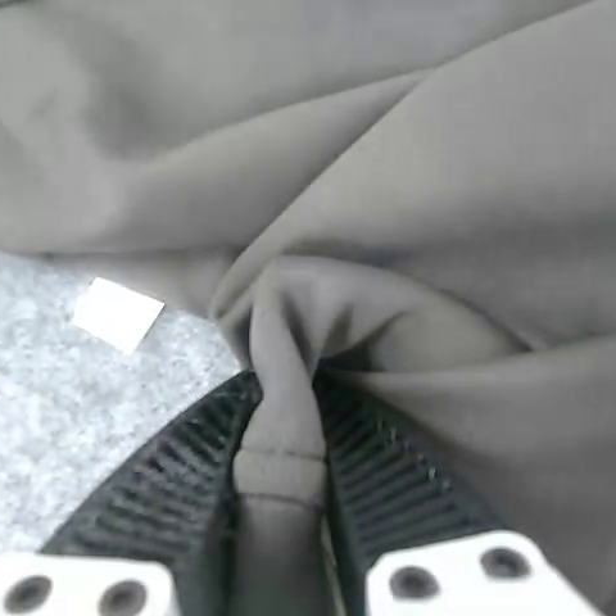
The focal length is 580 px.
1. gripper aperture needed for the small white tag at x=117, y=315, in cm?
around 1.5 centimetres
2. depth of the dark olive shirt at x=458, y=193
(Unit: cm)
around 13.1 centimetres
